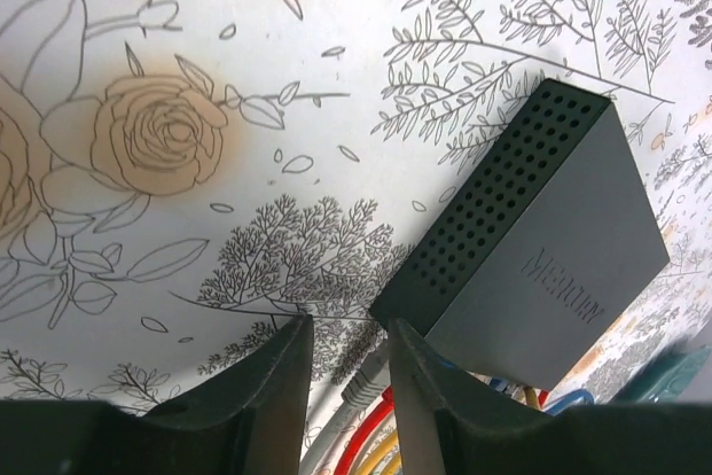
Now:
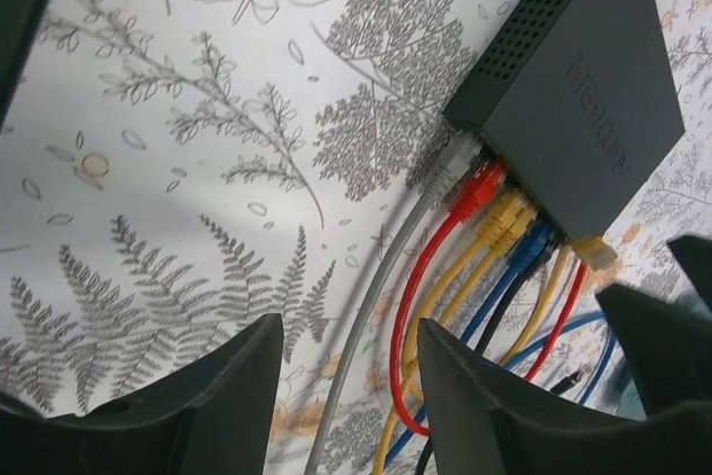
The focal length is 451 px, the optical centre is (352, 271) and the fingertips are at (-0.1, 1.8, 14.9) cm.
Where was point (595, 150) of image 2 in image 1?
[562, 313]
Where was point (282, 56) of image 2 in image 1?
[134, 334]
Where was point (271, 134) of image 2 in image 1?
[137, 404]
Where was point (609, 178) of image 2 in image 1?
[581, 327]
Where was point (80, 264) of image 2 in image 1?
out of view
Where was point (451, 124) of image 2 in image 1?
[381, 324]
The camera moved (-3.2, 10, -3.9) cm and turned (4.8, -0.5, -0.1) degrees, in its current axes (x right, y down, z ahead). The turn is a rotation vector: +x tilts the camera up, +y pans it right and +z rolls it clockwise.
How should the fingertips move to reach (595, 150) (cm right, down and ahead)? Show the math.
Match in image 1: (562, 313)
Lens distortion: small
Without the rotation = (562, 313) rotated by (-4.8, 0.5, 0.1) degrees = (569, 352)
Parallax in y = 352 - 150 = 202 px
Pixels from centre = 352 - 271 = 81 px
Depth = (focal length * move down - pixels from centre * move ahead) / parallax = (451 * 10 - 81 * (-3.9)) / 202 = (4510 - (-315.9)) / 202 = 4825.9 / 202 = 23.9 cm
Right of the camera ≈ 13.1 cm
Down from the camera ≈ -6.5 cm
Offset = (right, down, depth) - fingertips = (13.1, -6.5, 23.9) - (-0.1, 1.8, 14.9) = (13.2, -8.3, 9.0) cm
Would closing now pinch that exact spot? no
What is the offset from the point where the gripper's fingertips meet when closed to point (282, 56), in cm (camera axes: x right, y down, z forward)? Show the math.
Match in image 1: (134, 334)
Lens distortion: small
Without the rotation = (134, 334) rotated by (-4.8, 0.5, 0.1) degrees = (135, 372)
Parallax in y = 372 - 56 = 316 px
Pixels from centre = 372 - 271 = 101 px
Depth = (focal length * move down - pixels from centre * move ahead) / parallax = (451 * 10 - 101 * (-3.9)) / 316 = (4510 - (-393.9)) / 316 = 4903.9 / 316 = 15.5 cm
Right of the camera = (x - centre x) * depth / focal length = (282 - 352) * 15.5 / 451 = -2.4 cm
Down from the camera = (y - centre y) * depth / focal length = (56 - 271) * 15.5 / 451 = -7.4 cm
Offset = (right, down, depth) - fingertips = (-2.4, -7.4, 15.5) - (-0.1, 1.8, 14.9) = (-2.3, -9.2, 0.6) cm
Would closing now pinch that exact spot? no
